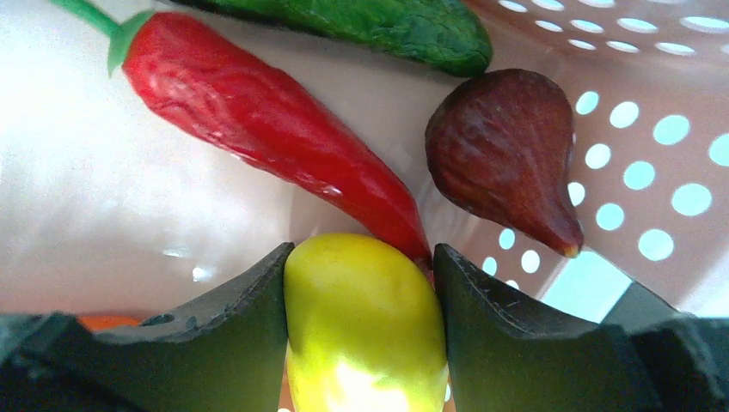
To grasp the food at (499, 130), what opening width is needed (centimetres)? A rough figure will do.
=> 4 centimetres
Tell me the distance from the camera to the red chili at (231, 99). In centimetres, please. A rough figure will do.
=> 10 centimetres
